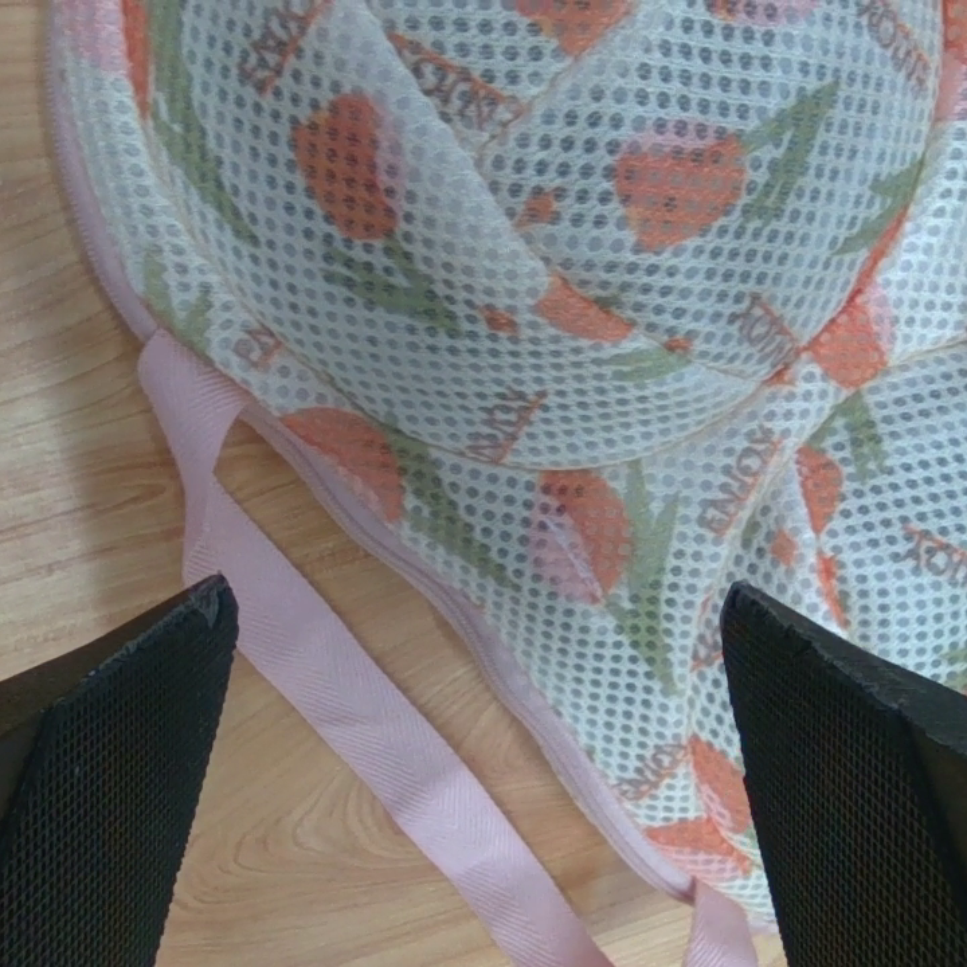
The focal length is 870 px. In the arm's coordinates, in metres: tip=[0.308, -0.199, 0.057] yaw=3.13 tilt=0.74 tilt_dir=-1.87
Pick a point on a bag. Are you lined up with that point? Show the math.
Bag: pixel (643, 280)
Where the gripper would land if it went straight down: (452, 575)
Gap right in the image: about 0.026 m
Gap up in the image: about 0.054 m
Image right, in the arm's axes = (cos(yaw), sin(yaw)) = (cos(3.13), sin(3.13)) = (-1.000, 0.012)
Image up, in the arm's axes = (-sin(yaw), cos(yaw)) = (-0.012, -1.000)
Move = gap right * image right + gap up * image up = 0.026 * (-1.000, 0.012) + 0.054 * (-0.012, -1.000) = (-0.027, -0.054) m
New position = tip + move = (0.308, -0.199) + (-0.027, -0.054) = (0.281, -0.253) m
Distance to move = sqrt((-0.027)^2 + (-0.054)^2) = 0.060 m
Lined up (within 0.02 m)? 0.060 >= 0.02, so no
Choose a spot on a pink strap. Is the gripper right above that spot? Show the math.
Pink strap: pixel (302, 649)
Where the gripper would land if it went straight down: (452, 575)
Gap right in the image: about -0.027 m
Gap up in the image: about -0.024 m
Image right, in the arm's axes = (cos(yaw), sin(yaw)) = (cos(3.13), sin(3.13)) = (-1.000, 0.012)
Image up, in the arm's axes = (-sin(yaw), cos(yaw)) = (-0.012, -1.000)
Move = gap right * image right + gap up * image up = -0.027 * (-1.000, 0.012) + (-0.024) * (-0.012, -1.000) = (0.027, 0.024) m
New position = tip + move = (0.308, -0.199) + (0.027, 0.024) = (0.335, -0.175) m
Distance to move = sqrt(0.027^2 + 0.024^2) = 0.036 m
Lined up (within 0.02 m)? 0.036 >= 0.02, so no
